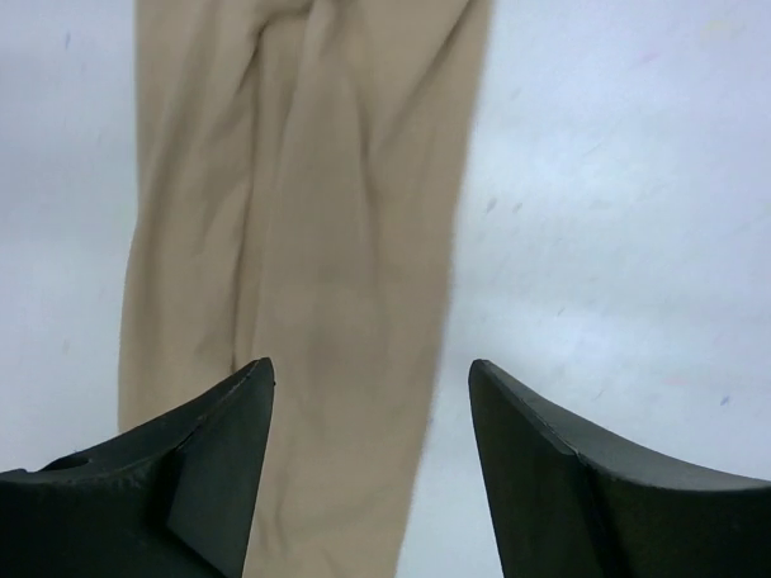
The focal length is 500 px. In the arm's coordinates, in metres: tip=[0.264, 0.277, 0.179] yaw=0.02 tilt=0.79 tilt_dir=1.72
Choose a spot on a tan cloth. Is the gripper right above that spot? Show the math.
Tan cloth: pixel (304, 123)
Spot straight below the gripper: (409, 316)
Error right in the picture ≈ -0.062 m
Error up in the picture ≈ 0.115 m
Picture right, in the arm's axes = (cos(yaw), sin(yaw)) = (cos(0.02), sin(0.02)) = (1.000, 0.020)
Picture up, in the arm's axes = (-sin(yaw), cos(yaw)) = (-0.020, 1.000)
Move = error right · picture right + error up · picture up = -0.062 · (1.000, 0.020) + 0.115 · (-0.020, 1.000) = (-0.064, 0.114) m
Goal = tip + move = (0.264, 0.277) + (-0.064, 0.114) = (0.200, 0.391) m
Distance to move = √((-0.064)² + 0.114²) = 0.131 m
Lined up (within 0.02 m)? 0.131 ≥ 0.02, so no
